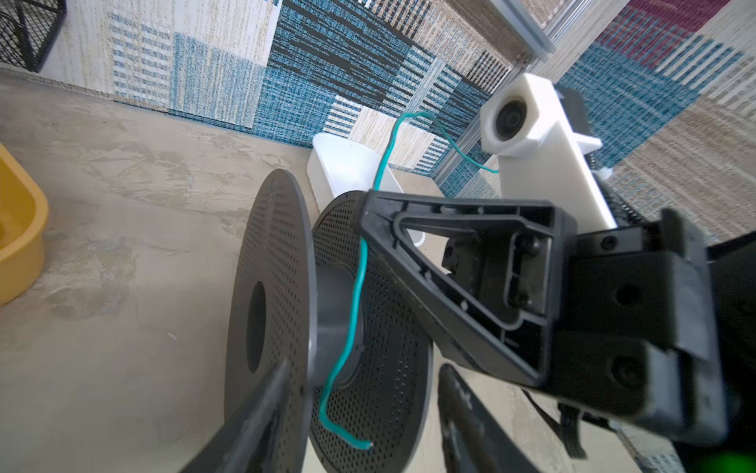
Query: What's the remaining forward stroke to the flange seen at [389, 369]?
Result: Roughly 0.037 m.
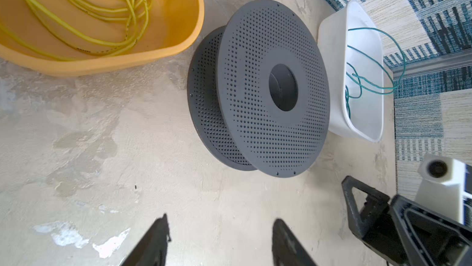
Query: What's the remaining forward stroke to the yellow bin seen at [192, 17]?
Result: Roughly 0.153 m.
